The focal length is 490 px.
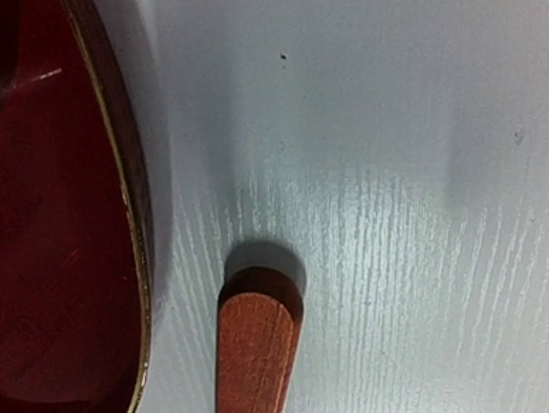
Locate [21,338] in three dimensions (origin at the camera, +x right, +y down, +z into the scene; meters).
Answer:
(-0.109, 0.056, 0.186)

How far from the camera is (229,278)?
156mm

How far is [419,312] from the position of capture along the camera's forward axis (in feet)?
0.488

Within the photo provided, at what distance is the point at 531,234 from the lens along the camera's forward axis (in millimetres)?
131

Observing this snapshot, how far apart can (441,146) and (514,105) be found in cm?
2.3

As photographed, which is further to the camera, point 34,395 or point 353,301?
point 34,395

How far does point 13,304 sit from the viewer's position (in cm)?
17.9

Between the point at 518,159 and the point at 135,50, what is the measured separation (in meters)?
0.111

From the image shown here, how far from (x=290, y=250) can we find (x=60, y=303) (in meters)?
0.093

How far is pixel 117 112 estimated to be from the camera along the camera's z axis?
0.115m

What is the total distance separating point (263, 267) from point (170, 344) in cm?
5.6

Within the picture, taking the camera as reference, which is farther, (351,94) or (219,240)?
(219,240)

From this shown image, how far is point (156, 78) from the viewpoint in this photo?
13.2cm

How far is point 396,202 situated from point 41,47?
115 millimetres

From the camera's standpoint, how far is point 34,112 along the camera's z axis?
14.1cm

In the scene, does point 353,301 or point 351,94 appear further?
point 353,301

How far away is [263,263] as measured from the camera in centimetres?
15.1

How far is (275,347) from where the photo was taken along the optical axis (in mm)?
143

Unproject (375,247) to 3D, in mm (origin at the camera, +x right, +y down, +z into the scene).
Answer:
(30, 12, 142)

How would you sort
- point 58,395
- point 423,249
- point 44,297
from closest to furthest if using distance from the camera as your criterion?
1. point 423,249
2. point 44,297
3. point 58,395

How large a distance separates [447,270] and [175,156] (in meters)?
0.088

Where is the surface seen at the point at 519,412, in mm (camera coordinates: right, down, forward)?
(93, 80, 161)

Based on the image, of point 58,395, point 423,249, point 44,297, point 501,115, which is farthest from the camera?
point 58,395
